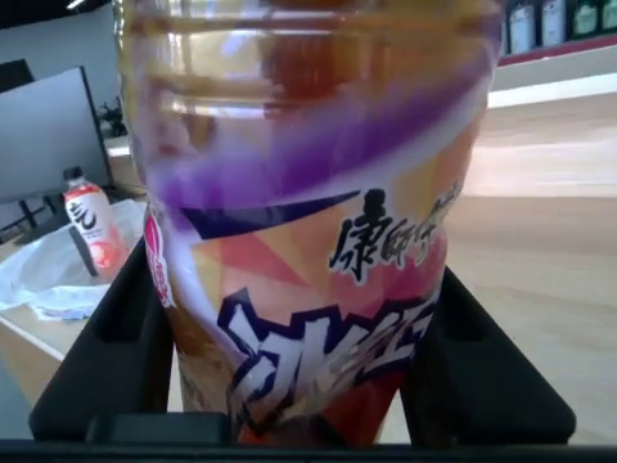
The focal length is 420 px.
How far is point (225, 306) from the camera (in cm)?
7.1
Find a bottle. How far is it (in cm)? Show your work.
Pixel: (89, 211)
Endpoints: (78, 229), (111, 212)
Size in the image = √((111 − 78)² + (229 − 212)²) = 37 px
Actual size ≈ 6.0 cm
Distance = focal length × actual size ÷ size in the image = 420 × 6.0 ÷ 37 = 68.1 cm
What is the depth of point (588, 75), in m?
0.40
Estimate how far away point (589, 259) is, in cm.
43.6
